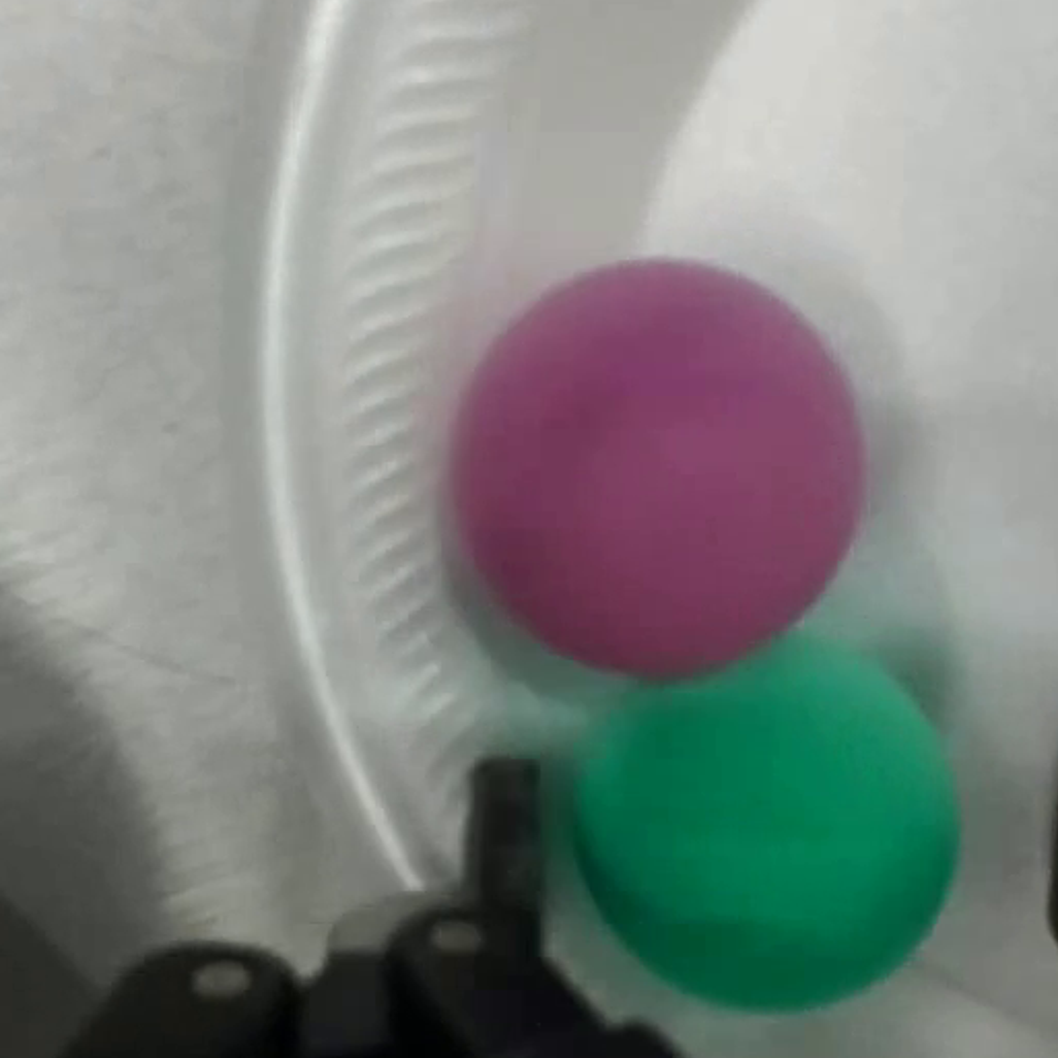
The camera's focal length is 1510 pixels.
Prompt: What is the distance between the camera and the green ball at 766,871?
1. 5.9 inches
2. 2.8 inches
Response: 1

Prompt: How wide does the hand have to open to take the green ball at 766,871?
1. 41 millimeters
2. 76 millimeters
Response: 1

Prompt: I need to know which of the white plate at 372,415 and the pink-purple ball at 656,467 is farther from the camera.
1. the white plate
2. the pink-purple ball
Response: 1

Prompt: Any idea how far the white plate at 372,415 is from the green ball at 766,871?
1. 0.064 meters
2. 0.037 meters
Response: 1

